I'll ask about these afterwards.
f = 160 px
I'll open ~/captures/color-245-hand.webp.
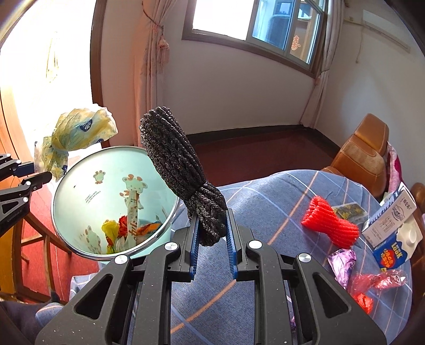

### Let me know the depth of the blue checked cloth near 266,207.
From the lens, the blue checked cloth near 266,207 is about 0.212m away.

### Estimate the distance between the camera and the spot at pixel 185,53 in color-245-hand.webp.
The estimated depth of the spot at pixel 185,53 in color-245-hand.webp from the camera is 0.826m.

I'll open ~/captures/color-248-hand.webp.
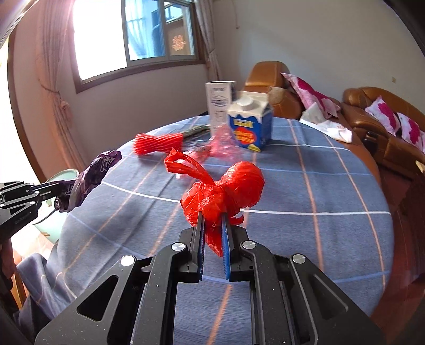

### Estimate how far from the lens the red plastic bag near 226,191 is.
Along the camera's viewing axis, the red plastic bag near 226,191 is 0.127m out.

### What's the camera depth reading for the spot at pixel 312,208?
The spot at pixel 312,208 appears at a camera distance of 0.176m.

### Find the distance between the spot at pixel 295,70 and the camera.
Relative to the camera, the spot at pixel 295,70 sits at a depth of 1.714m.

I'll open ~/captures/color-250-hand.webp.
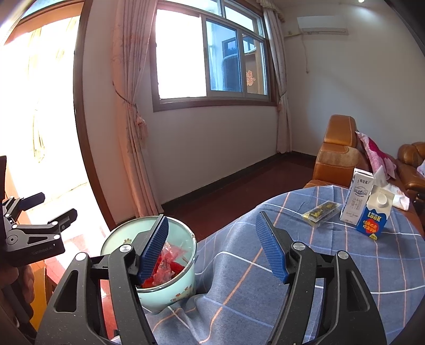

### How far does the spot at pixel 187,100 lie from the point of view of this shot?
Relative to the camera, the spot at pixel 187,100 sits at a depth of 1.216m.

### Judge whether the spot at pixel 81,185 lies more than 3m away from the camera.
No

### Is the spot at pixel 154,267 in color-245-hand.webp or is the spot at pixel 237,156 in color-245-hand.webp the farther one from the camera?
Of the pair the spot at pixel 154,267 in color-245-hand.webp and the spot at pixel 237,156 in color-245-hand.webp, the one farther out is the spot at pixel 237,156 in color-245-hand.webp.

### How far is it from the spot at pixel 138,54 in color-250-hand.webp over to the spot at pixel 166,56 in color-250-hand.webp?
distance from the spot at pixel 138,54 in color-250-hand.webp to the spot at pixel 166,56 in color-250-hand.webp is roughly 0.353m

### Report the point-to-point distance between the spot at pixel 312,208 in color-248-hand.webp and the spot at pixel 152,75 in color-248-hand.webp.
In the real scene, the spot at pixel 312,208 in color-248-hand.webp and the spot at pixel 152,75 in color-248-hand.webp are separated by 1.733m, point to point.

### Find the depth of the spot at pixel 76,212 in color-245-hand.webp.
The spot at pixel 76,212 in color-245-hand.webp lies at roughly 0.226m from the camera.

